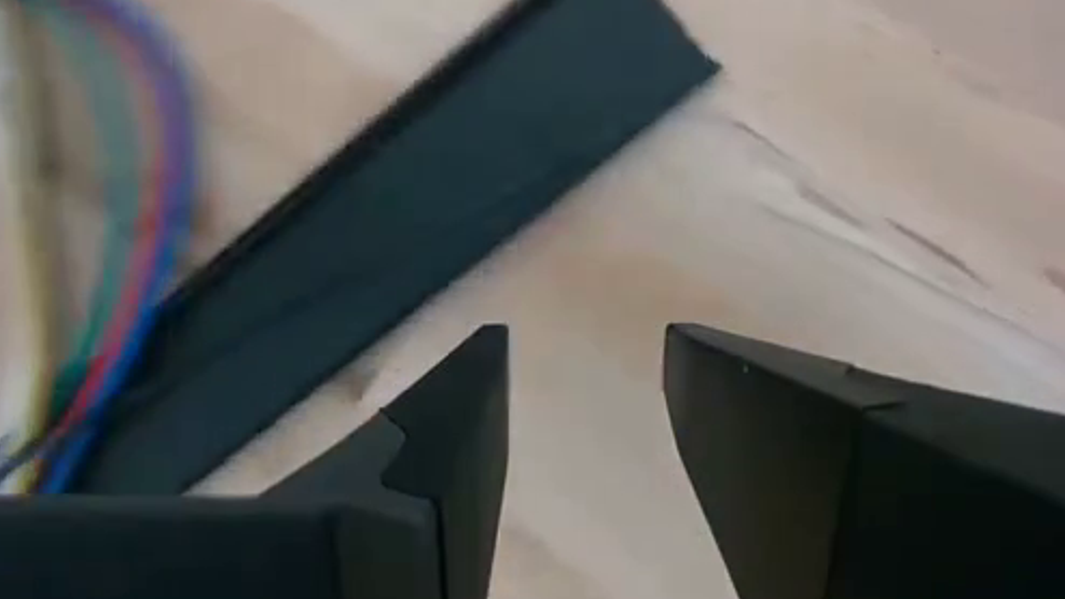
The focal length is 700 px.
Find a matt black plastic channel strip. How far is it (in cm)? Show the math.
Position in the image: (453, 182)
Endpoints: (311, 174), (420, 305)
Span in the image = sqrt((420 - 311)^2 + (305 - 174)^2) = 170 px
Physical span: about 5.2 cm
Distance = focal length * physical span / span in the image = 700 * 5.2 / 170 = 21.4 cm
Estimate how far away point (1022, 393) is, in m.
0.184
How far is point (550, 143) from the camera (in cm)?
20.1
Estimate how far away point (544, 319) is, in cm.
20.4
